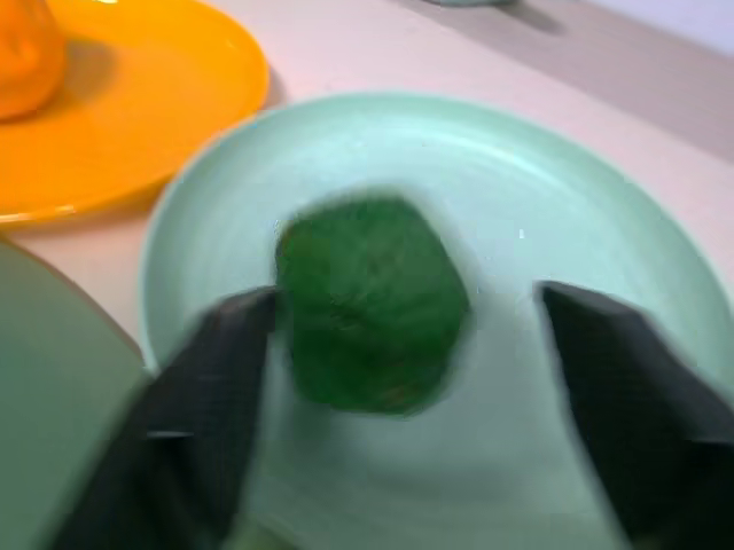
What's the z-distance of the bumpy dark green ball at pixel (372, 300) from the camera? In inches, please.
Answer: Looks like 4.1 inches.
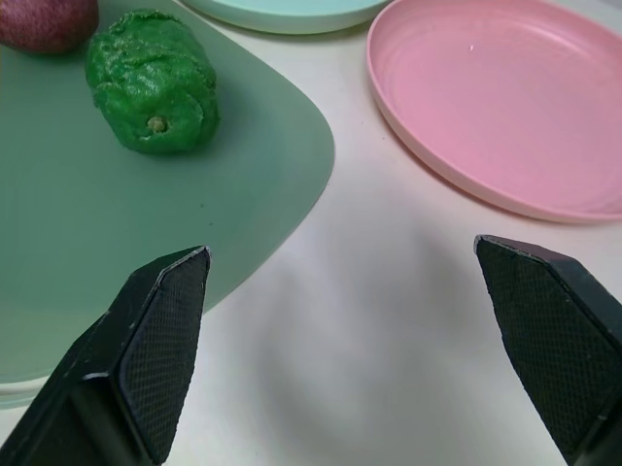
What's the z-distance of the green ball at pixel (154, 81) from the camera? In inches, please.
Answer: Looks like 6.1 inches.
